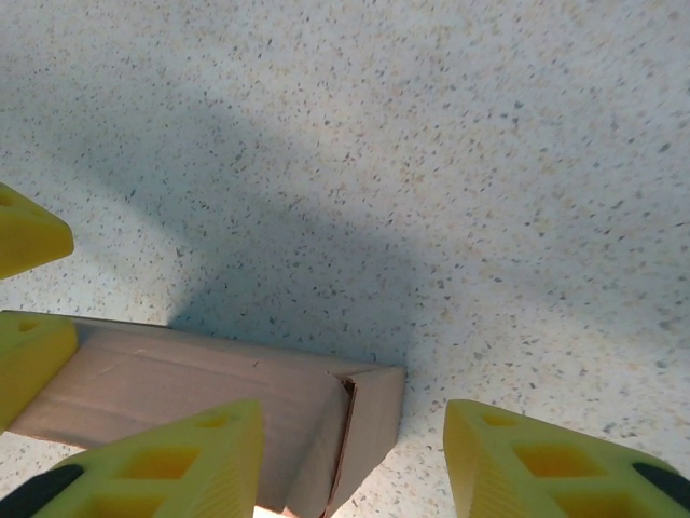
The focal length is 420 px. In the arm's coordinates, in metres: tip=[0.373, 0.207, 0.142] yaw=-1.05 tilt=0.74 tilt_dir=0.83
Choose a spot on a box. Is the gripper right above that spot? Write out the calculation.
Box: at (133, 378)
Going straight down, the gripper lands at: (422, 389)
Gap right in the picture ≈ -0.077 m
Gap up in the picture ≈ 0.008 m
Picture right, in the arm's axes = (cos(yaw), sin(yaw)) = (cos(-1.05), sin(-1.05)) = (0.498, -0.867)
Picture up, in the arm's axes = (-sin(yaw), cos(yaw)) = (0.867, 0.498)
Move = gap right × picture right + gap up × picture up = -0.077 × (0.498, -0.867) + 0.008 × (0.867, 0.498) = (-0.031, 0.071) m
Goal = tip + move = (0.373, 0.207) + (-0.031, 0.071) = (0.342, 0.278) m
Length of the move = √((-0.031)² + 0.071²) = 0.077 m
Lined up (within 0.02 m)? 0.077 ≥ 0.02, so no
